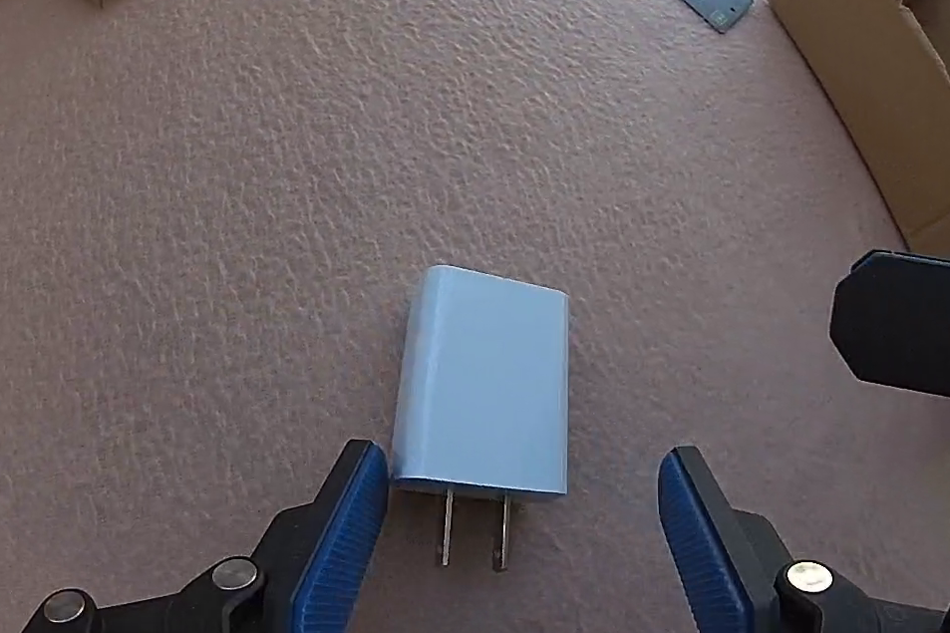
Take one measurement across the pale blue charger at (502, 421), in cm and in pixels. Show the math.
Physical span: about 3.6 cm
Edge pixels: (395, 410), (568, 428)
Apparent span = sqrt((568 - 395)^2 + (428 - 410)^2) = 174 px
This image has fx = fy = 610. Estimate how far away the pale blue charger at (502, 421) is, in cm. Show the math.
Distance from the camera = focal length * physical span / apparent span = 610 * 3.6 / 174 = 12.6 cm
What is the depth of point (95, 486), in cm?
10.4
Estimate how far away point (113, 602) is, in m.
0.10
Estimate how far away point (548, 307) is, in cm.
13.8
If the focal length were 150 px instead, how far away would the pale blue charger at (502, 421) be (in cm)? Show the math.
Distance from the camera = focal length * physical span / apparent span = 150 * 3.6 / 174 = 3.1 cm
